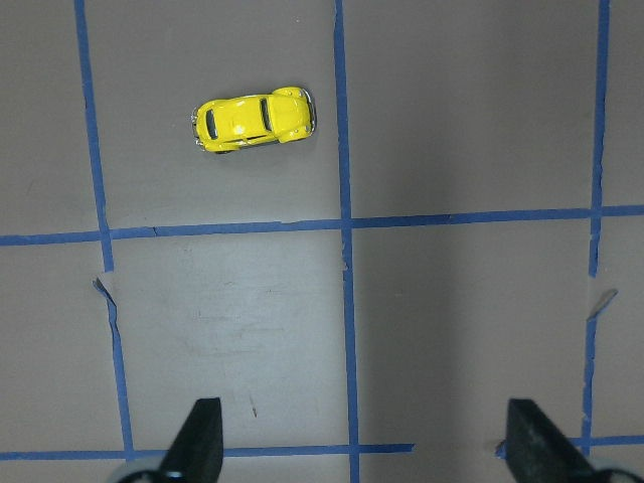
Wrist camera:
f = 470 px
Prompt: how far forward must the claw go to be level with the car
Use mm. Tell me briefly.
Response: The car is 268 mm ahead.

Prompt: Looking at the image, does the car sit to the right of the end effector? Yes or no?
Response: No.

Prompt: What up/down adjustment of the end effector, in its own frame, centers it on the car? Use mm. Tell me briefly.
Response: Roughly 143 mm up.

